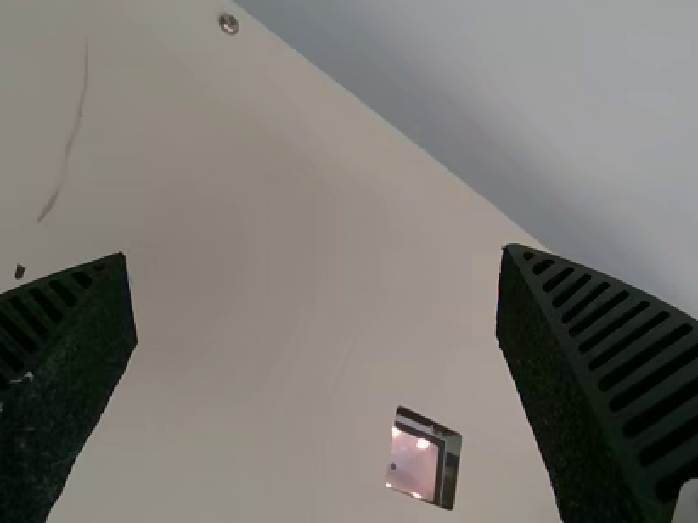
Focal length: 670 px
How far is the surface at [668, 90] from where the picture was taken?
45.7cm

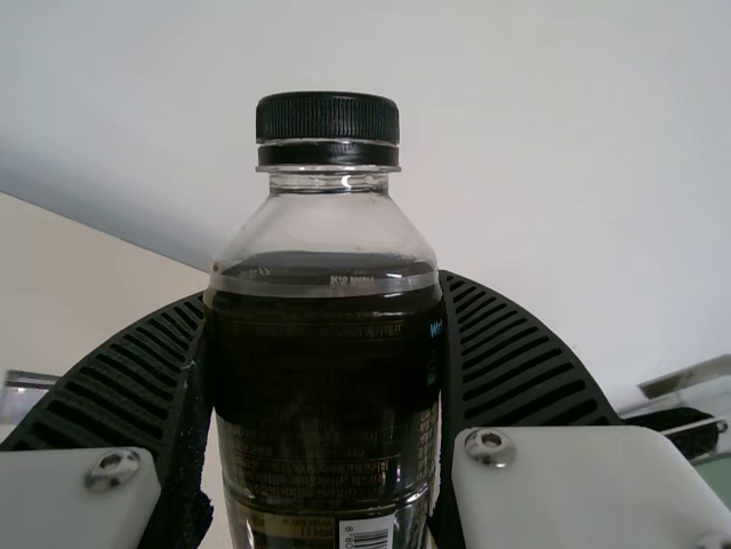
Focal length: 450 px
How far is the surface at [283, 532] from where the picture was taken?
10.1cm

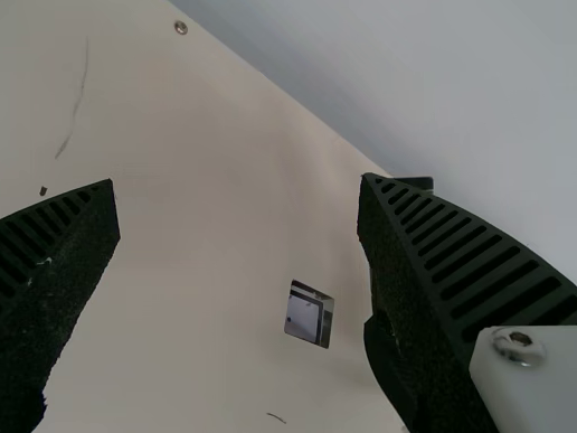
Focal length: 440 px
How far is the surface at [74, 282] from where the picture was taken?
10.3cm

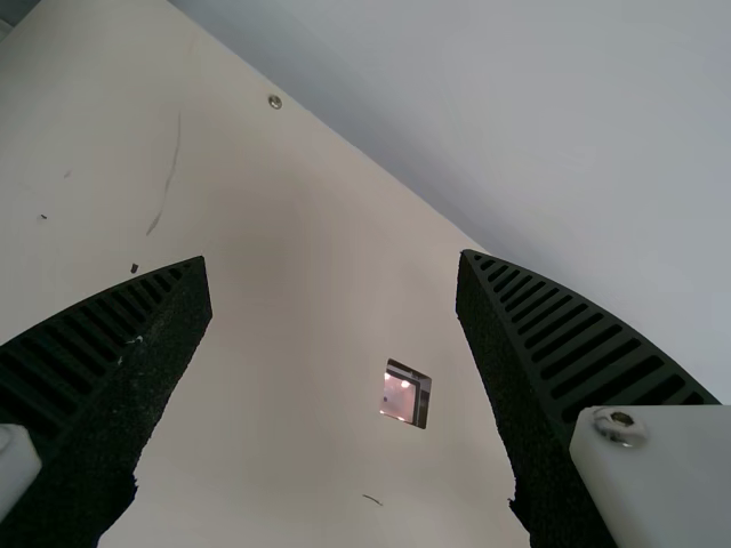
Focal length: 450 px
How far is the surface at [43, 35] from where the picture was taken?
29.3cm

